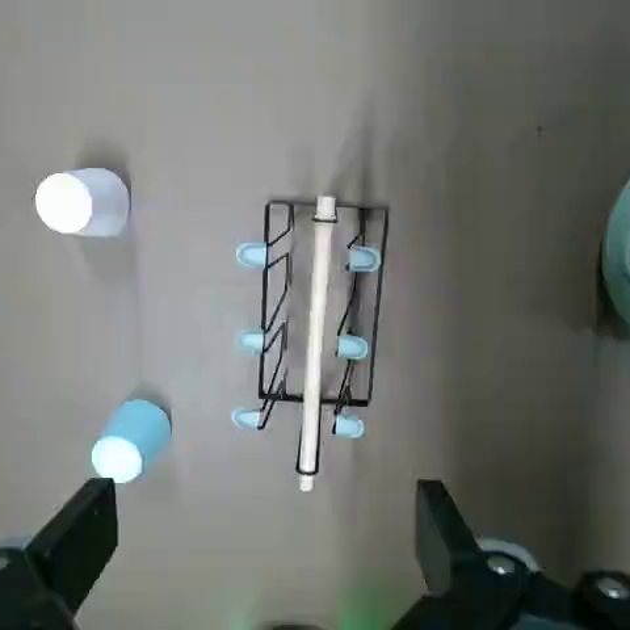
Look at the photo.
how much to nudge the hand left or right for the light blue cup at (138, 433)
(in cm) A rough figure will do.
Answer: 17cm left
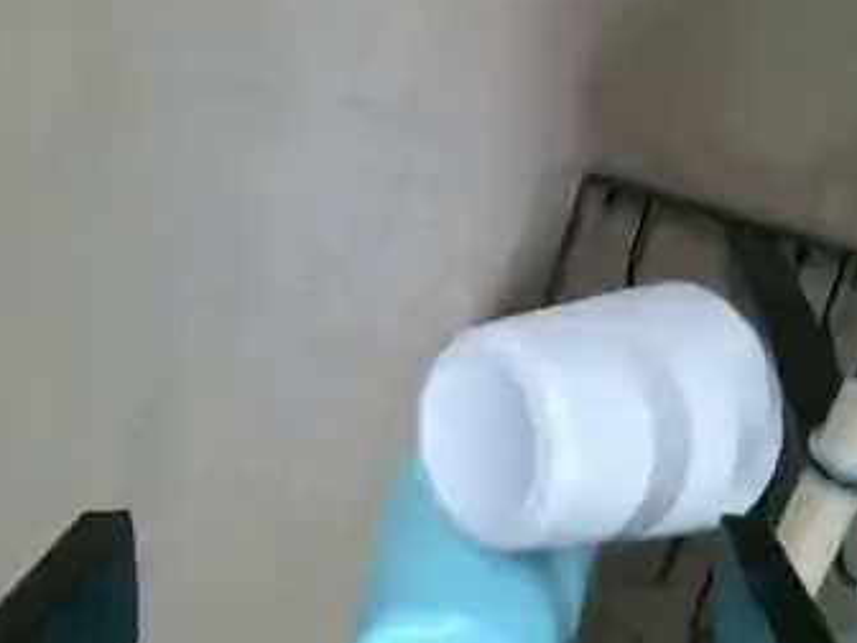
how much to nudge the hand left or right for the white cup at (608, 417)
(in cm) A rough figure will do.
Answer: 4cm right
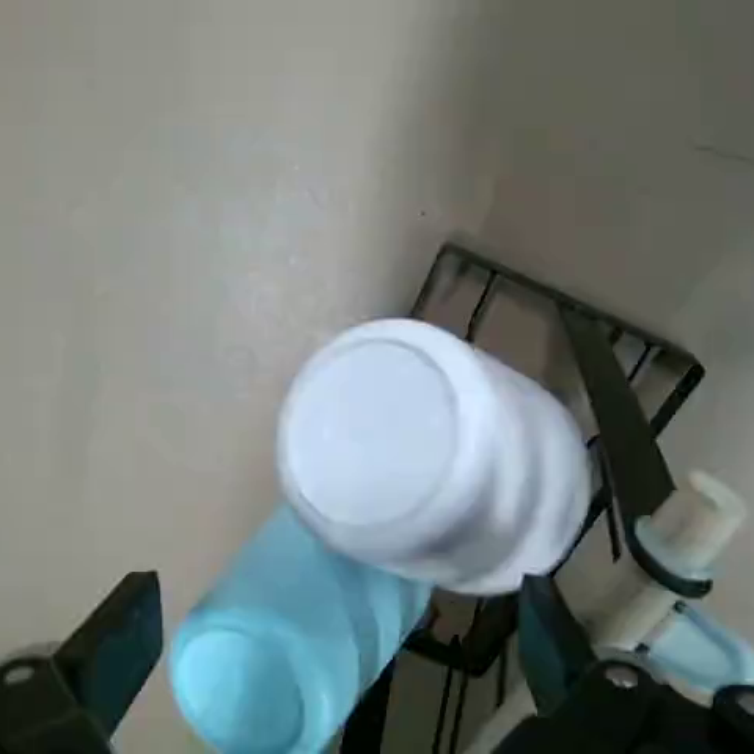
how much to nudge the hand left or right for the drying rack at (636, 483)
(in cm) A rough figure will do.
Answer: 7cm right
